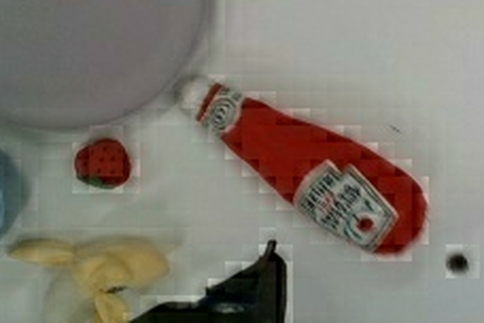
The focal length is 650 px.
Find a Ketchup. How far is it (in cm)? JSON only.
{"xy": [355, 194], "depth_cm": 52.0}
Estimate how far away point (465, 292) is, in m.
0.533
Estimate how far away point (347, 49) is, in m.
0.561
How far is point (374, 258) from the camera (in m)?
0.541
